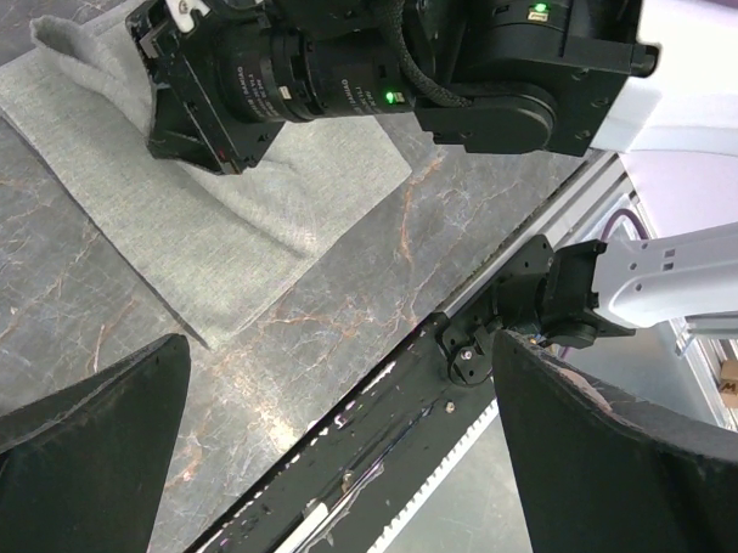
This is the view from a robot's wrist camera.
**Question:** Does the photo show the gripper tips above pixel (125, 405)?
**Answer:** yes

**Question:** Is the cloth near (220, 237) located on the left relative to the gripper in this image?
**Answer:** yes

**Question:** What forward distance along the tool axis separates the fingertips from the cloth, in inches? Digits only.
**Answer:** 8.4

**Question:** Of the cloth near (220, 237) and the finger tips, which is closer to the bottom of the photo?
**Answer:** the finger tips

